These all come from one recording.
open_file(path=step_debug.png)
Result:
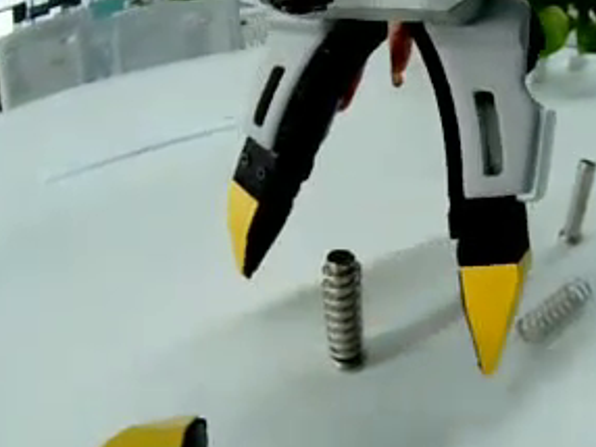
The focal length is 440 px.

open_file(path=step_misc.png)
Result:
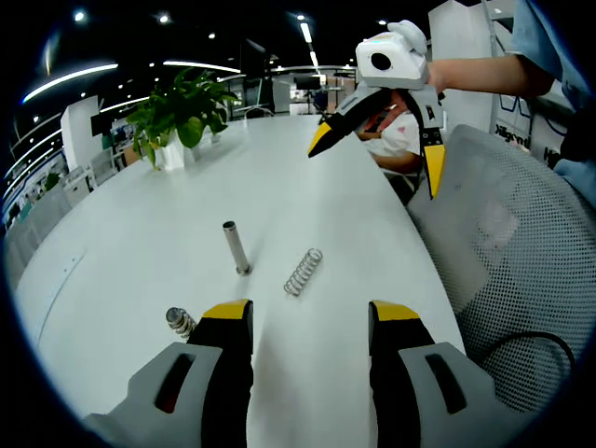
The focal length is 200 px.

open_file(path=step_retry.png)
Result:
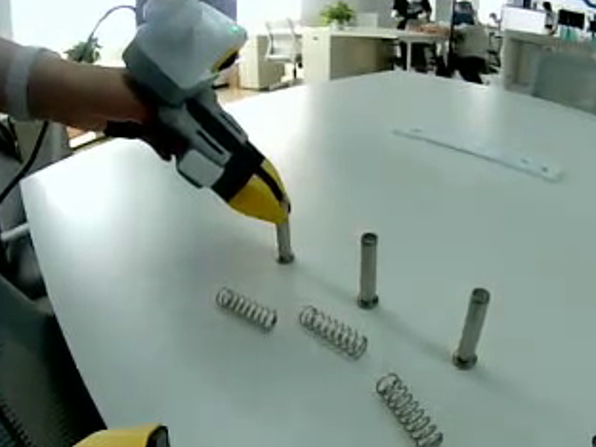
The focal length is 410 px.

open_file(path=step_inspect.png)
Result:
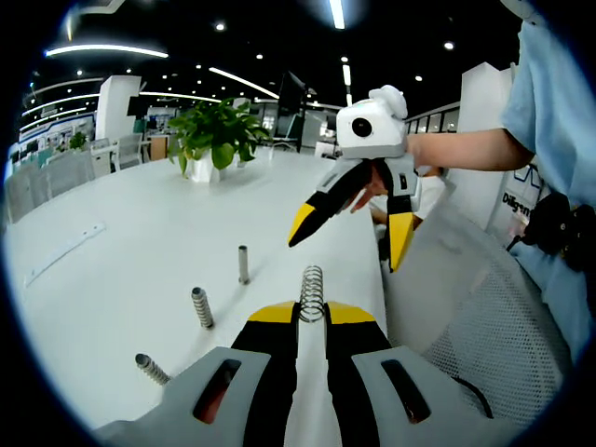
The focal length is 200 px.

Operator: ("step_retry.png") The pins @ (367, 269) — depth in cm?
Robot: 28.3cm
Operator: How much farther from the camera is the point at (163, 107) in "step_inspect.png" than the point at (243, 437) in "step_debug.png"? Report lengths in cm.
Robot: 400.3cm
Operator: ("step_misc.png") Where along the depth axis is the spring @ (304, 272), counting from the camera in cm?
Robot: 18.4cm
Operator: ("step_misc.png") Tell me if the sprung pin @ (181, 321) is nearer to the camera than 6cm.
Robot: no
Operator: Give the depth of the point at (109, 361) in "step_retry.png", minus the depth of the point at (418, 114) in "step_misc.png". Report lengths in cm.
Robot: 9.9cm
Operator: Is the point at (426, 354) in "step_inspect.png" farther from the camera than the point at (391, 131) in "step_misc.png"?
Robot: no
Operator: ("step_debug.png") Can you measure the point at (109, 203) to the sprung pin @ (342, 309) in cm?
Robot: 27.6cm
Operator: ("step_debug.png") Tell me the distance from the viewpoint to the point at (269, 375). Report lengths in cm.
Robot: 19.4cm
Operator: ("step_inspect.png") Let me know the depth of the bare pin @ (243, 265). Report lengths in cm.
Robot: 24.2cm
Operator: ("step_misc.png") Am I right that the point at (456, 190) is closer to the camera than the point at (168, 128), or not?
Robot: yes
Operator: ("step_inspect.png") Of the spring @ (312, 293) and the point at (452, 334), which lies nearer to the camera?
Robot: the spring @ (312, 293)
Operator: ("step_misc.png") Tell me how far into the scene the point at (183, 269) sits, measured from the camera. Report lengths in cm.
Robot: 18.6cm
